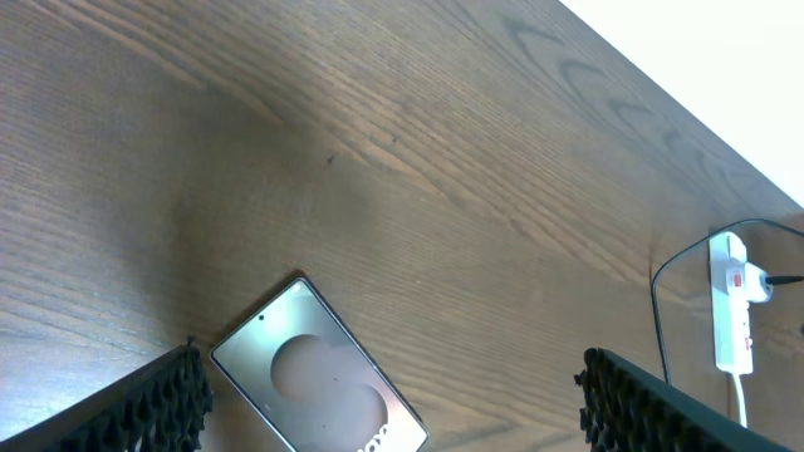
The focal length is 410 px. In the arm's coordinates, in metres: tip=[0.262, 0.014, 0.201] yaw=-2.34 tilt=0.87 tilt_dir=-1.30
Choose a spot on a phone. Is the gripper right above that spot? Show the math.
Phone: at (292, 358)
Spot straight below the gripper: (239, 346)
Offset right in the image ≈ 0.036 m
Offset up in the image ≈ -0.008 m
Image right, in the arm's axes = (cos(yaw), sin(yaw)) = (cos(-2.34), sin(-2.34)) = (-0.696, -0.718)
Image up, in the arm's axes = (-sin(yaw), cos(yaw)) = (0.718, -0.696)
Move = offset right * image right + offset up * image up = 0.036 * (-0.696, -0.718) + (-0.008) * (0.718, -0.696) = (-0.031, -0.020) m
New position = tip + move = (0.262, 0.014) + (-0.031, -0.020) = (0.231, -0.006) m
Length of the move = sqrt((-0.031)^2 + (-0.020)^2) = 0.037 m
Lined up (within 0.02 m)? 0.037 >= 0.02, so no
